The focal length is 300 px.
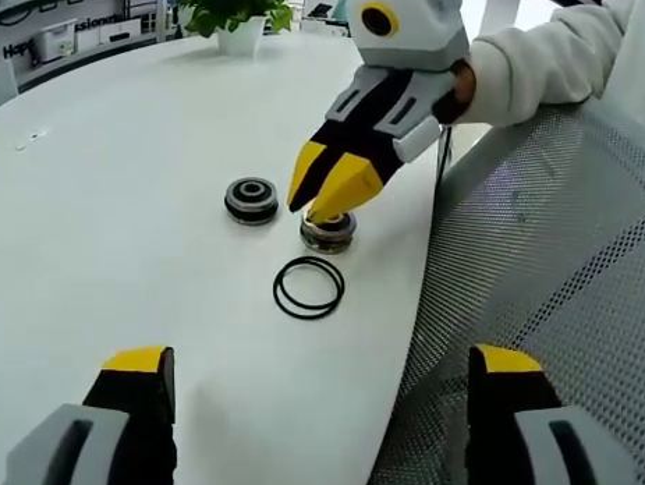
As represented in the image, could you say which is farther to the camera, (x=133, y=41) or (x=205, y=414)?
(x=133, y=41)

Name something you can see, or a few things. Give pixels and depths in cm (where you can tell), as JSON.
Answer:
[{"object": "mesh seat", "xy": [563, 296]}, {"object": "potted plant", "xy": [224, 2], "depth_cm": 57.8}]

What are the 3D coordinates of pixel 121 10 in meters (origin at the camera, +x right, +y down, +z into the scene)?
(-1.938, -2.097, 1.600)

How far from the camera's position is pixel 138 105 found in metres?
0.386

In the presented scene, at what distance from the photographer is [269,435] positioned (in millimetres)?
124

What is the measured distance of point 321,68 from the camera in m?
0.675

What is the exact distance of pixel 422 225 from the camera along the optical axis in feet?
0.854

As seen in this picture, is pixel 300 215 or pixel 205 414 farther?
pixel 300 215

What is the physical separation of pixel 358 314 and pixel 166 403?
132 mm

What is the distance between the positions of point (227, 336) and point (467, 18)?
613.5 cm

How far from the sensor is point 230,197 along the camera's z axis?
0.220m

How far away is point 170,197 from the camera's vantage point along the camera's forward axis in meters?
0.238

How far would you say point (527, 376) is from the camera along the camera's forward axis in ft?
0.247

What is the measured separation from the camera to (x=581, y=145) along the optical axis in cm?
16.1

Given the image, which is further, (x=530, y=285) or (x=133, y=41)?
(x=133, y=41)

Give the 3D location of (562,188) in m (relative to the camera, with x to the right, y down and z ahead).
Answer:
(0.184, -0.037, 0.169)

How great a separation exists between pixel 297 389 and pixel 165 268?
4.73 inches

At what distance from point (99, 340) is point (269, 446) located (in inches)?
4.66
